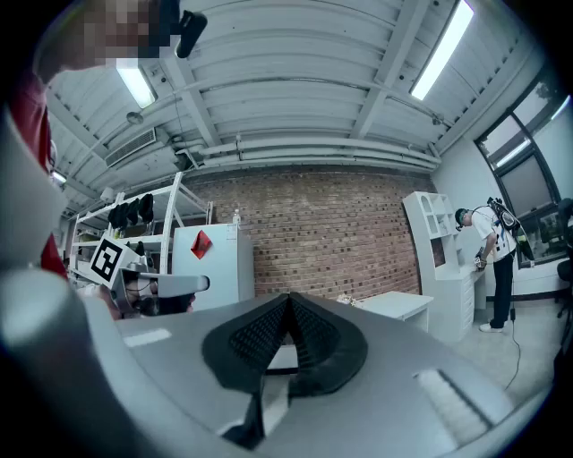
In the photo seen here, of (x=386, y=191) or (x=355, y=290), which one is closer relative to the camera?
(x=355, y=290)

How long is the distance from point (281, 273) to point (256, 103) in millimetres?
1929

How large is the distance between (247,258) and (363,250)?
1.273m

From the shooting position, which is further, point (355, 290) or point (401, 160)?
point (401, 160)

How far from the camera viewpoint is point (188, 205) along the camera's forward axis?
1.263 meters

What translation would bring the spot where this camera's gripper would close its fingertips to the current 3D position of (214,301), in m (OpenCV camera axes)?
(-0.460, 0.418, 0.629)

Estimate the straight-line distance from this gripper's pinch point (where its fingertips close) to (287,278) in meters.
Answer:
1.342

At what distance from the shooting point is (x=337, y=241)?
1.483 meters

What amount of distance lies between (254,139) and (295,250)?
1611 millimetres

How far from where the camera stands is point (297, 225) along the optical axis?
1526 mm

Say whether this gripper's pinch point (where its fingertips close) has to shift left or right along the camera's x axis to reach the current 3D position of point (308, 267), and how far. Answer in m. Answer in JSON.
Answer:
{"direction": "right", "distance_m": 0.226}

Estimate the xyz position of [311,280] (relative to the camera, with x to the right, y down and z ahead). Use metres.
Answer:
(0.245, 0.562, 1.357)

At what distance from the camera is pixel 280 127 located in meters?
1.561

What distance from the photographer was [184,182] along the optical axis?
171.2 cm

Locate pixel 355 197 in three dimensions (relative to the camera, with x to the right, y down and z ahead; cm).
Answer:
(89.9, -39.7, 165.5)

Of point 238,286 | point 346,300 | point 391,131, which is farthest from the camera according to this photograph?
point 391,131

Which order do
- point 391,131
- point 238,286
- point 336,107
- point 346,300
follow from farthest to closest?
1. point 391,131
2. point 336,107
3. point 346,300
4. point 238,286

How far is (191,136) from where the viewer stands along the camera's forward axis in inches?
57.15

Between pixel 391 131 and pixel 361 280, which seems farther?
pixel 391 131

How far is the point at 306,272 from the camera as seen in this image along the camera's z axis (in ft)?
4.531

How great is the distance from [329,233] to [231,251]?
1.079 m

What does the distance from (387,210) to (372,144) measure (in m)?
0.901

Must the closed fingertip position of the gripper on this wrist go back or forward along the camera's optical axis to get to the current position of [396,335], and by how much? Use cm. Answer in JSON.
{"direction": "back", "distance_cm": 6.1}

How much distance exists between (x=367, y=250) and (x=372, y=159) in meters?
1.316

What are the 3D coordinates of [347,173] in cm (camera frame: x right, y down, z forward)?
(86.0, -77.7, 177.0)

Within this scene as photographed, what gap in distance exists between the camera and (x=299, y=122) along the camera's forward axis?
1511 mm

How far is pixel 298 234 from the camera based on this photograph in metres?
1.496
